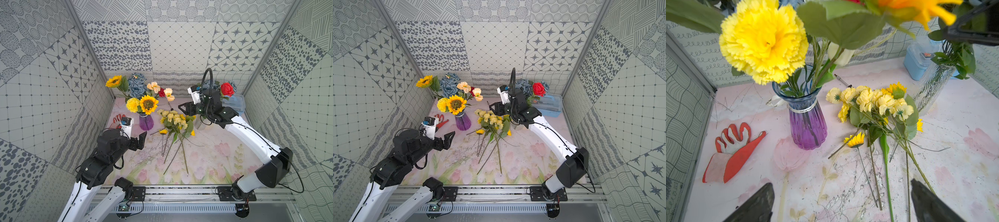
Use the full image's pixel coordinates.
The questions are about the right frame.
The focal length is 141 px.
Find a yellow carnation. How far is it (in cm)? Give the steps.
Pixel: (763, 38)
Opposite edges: (739, 71), (793, 8)
Apparent span = √((793 − 739)² + (71 − 8)²) = 83 px
Physical span ≈ 7.6 cm
Depth = focal length × physical span ÷ apparent span = 141 × 7.6 ÷ 83 = 12.9 cm
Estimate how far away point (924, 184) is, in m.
0.389
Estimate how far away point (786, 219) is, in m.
0.328
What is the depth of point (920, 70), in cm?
60.3
